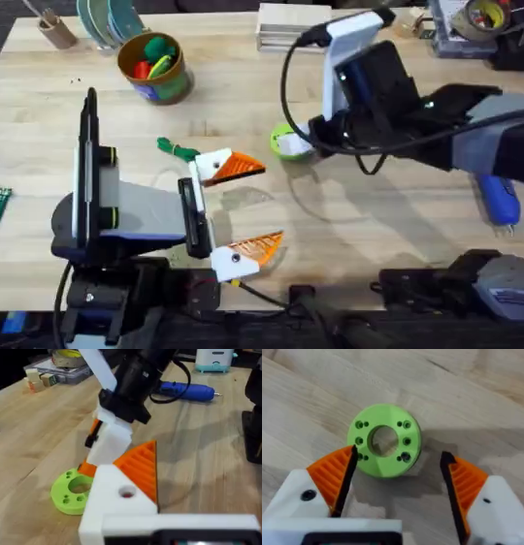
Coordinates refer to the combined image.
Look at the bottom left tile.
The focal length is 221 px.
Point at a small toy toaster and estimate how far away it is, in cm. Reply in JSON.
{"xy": [216, 357], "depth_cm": 81.1}
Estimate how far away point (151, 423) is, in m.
0.535
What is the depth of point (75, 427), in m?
0.510
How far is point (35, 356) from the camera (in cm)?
238.1
